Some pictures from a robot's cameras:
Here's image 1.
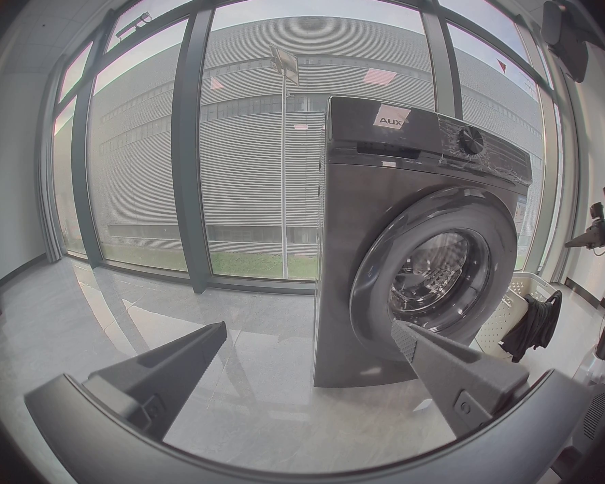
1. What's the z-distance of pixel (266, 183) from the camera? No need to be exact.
The depth at pixel (266, 183) is 93 cm.
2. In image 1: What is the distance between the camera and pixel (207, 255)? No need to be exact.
The distance from the camera to pixel (207, 255) is 109 cm.
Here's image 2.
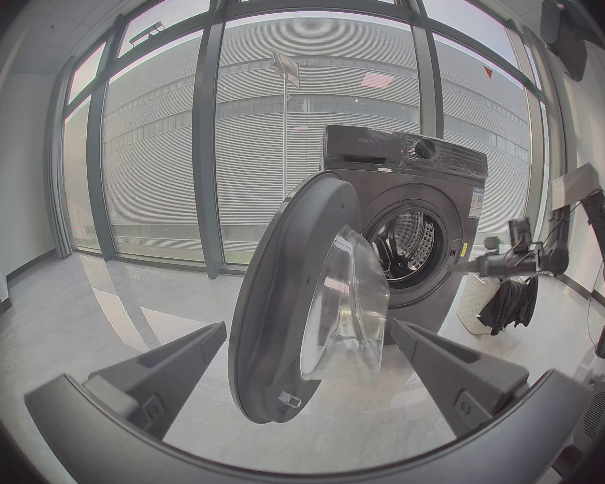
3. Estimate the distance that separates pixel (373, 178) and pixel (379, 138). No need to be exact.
In the real scene, pixel (373, 178) and pixel (379, 138) are separated by 11 cm, point to point.
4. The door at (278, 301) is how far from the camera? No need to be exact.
As far as I can tell, the door at (278, 301) is 15 cm from the camera.
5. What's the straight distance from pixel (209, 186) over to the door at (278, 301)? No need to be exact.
The segment joining pixel (209, 186) and the door at (278, 301) has a length of 116 cm.
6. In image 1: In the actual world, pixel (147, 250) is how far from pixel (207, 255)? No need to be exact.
The distance from pixel (147, 250) to pixel (207, 255) is 59 cm.
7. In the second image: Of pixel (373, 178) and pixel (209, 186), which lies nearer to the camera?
From the camera's viewpoint, the closer of pixel (373, 178) and pixel (209, 186) is pixel (373, 178).
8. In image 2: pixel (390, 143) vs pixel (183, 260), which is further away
Of pixel (390, 143) and pixel (183, 260), the one with the larger depth is pixel (183, 260).
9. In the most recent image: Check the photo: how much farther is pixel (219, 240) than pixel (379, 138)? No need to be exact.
Taking pixel (379, 138) as the reference, pixel (219, 240) is farther away by 84 cm.
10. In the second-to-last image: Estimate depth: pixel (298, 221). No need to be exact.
The camera sees pixel (298, 221) at a depth of 100 cm.
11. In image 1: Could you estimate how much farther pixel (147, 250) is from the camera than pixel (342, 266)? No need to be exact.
Taking pixel (342, 266) as the reference, pixel (147, 250) is farther away by 78 cm.
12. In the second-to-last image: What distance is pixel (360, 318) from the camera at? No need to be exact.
Pixel (360, 318) lies at roughly 35 cm from the camera.
